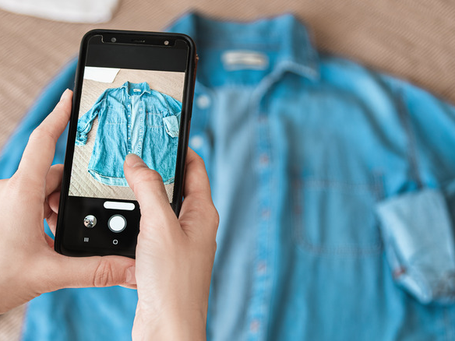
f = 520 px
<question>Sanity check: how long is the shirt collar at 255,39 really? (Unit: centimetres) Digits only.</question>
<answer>17.2</answer>
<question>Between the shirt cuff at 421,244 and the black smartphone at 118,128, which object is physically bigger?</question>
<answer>black smartphone</answer>
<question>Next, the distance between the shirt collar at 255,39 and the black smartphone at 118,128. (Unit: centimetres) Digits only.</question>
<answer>31.9</answer>
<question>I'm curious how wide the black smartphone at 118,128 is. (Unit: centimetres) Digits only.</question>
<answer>8.5</answer>
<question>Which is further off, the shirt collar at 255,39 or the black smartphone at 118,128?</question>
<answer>shirt collar</answer>
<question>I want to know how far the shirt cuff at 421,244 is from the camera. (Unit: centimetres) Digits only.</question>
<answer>52.6</answer>
